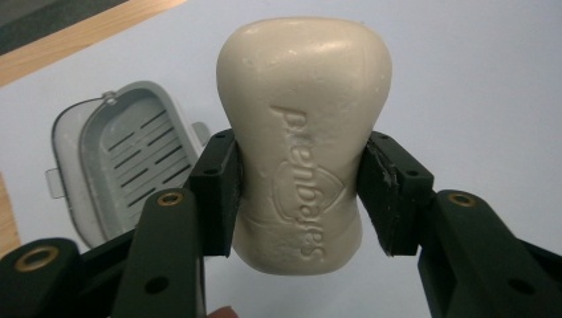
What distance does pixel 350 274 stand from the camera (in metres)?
0.208

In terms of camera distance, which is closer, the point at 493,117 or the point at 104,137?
the point at 104,137

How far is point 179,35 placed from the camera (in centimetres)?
28.4

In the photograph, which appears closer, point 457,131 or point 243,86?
point 243,86

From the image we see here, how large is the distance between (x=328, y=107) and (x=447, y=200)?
0.128 feet

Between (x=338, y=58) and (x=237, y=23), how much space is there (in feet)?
0.806

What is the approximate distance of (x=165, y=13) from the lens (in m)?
0.293

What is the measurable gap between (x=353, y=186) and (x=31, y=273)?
0.283ft

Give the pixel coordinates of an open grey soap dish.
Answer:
(119, 159)

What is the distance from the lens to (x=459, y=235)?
0.199 ft

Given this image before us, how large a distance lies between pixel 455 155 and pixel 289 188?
0.665ft

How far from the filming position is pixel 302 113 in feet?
0.269

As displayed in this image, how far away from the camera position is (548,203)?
0.739 ft

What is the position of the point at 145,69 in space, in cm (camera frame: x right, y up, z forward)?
(-12.9, 8.5, 27.1)

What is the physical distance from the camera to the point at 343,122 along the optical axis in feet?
0.276

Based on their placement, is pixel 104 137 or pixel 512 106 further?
pixel 512 106

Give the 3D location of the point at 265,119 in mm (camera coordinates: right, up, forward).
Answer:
(-4, 11, 84)

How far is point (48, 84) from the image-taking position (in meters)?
0.267
